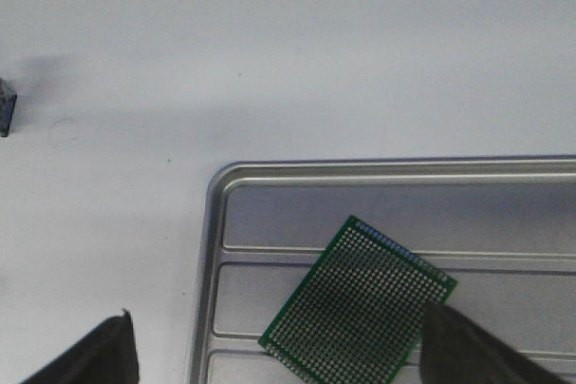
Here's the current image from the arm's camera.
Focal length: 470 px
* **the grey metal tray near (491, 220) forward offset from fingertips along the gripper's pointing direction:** 0.118 m.
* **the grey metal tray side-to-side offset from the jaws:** Right: 0.105 m.
